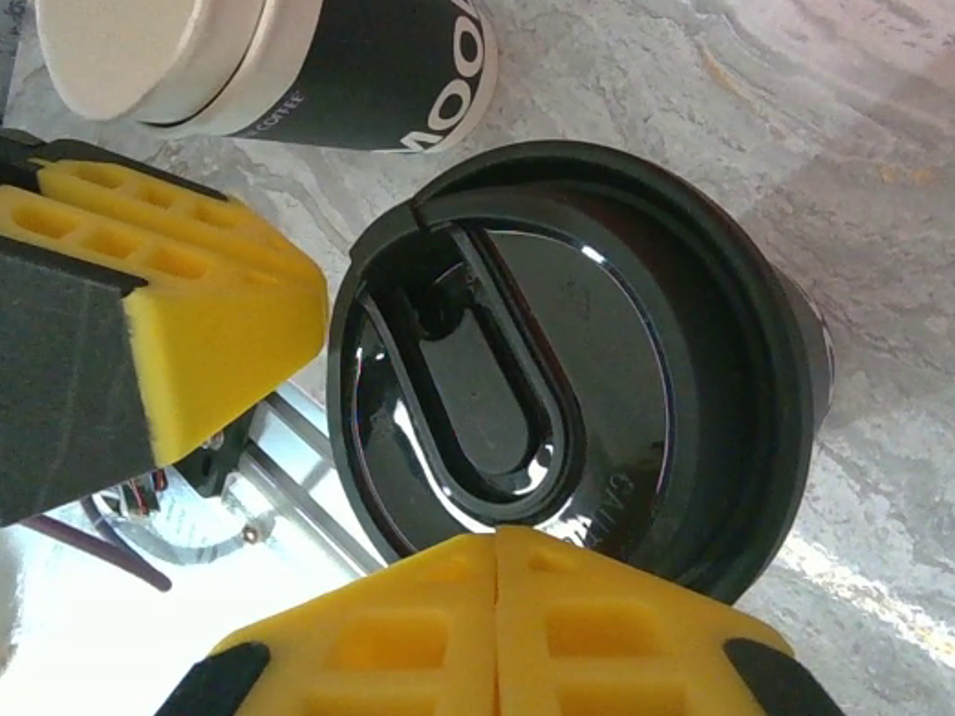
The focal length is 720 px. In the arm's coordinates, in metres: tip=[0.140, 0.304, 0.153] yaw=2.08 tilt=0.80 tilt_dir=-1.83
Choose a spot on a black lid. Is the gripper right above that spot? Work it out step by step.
Black lid: pixel (566, 348)
Where the gripper would land: (572, 533)
Offset right in the image ≈ -0.001 m
Offset up in the image ≈ 0.028 m
Image right, in the arm's axes = (cos(yaw), sin(yaw)) = (cos(2.08), sin(2.08)) = (-0.487, 0.873)
Image up, in the arm's axes = (-sin(yaw), cos(yaw)) = (-0.873, -0.487)
Move = offset right × image right + offset up × image up = -0.001 × (-0.487, 0.873) + 0.028 × (-0.873, -0.487) = (-0.024, -0.015) m
Goal = tip + move = (0.140, 0.304) + (-0.024, -0.015) = (0.116, 0.289) m
Length of the move = √((-0.024)² + (-0.015)²) = 0.028 m
Lined up (within 0.02 m)? 0.028 ≥ 0.02, so no
